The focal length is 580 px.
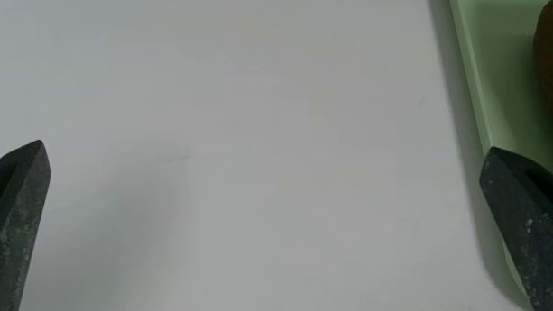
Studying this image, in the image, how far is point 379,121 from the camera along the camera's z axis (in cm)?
30.0

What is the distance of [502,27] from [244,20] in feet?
0.457

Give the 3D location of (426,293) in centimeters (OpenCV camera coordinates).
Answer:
(6.8, 6.4, 27.3)

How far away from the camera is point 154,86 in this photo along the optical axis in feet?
0.947

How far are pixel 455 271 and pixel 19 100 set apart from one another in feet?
0.737

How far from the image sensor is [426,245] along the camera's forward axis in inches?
11.06

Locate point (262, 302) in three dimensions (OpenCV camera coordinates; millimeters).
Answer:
(-7, 66, 260)

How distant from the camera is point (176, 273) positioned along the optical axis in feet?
0.849

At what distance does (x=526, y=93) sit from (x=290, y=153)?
129mm

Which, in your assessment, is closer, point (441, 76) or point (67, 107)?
point (67, 107)

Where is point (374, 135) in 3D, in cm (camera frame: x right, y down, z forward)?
(4.8, -1.0, 29.7)

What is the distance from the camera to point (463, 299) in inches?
10.80

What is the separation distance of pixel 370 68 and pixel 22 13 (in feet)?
0.598

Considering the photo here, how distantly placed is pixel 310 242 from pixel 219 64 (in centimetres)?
10.1

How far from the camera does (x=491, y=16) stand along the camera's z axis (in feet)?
1.080

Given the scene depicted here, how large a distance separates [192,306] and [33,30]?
161 mm

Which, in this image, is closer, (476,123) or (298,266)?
(298,266)

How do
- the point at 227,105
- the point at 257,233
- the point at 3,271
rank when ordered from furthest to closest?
the point at 227,105 → the point at 257,233 → the point at 3,271

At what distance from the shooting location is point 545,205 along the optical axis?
10.7 centimetres

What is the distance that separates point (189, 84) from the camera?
292 mm

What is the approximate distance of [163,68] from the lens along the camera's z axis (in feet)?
0.961

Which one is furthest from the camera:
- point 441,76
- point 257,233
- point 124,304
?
point 441,76

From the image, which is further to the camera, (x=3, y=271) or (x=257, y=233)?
(x=257, y=233)
